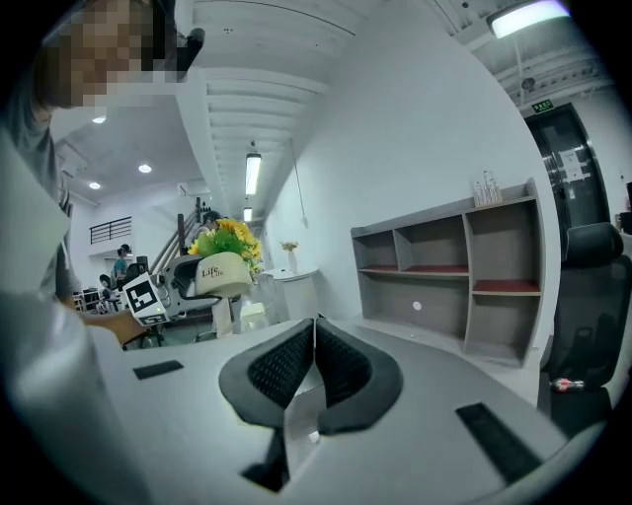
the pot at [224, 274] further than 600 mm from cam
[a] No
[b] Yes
[a]
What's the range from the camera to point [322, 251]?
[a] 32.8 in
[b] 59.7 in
[b]
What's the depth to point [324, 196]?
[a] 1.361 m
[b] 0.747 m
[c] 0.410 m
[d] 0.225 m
[a]
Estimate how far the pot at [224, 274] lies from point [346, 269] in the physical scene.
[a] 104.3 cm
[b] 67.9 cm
[a]
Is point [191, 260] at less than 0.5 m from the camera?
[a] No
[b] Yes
[b]
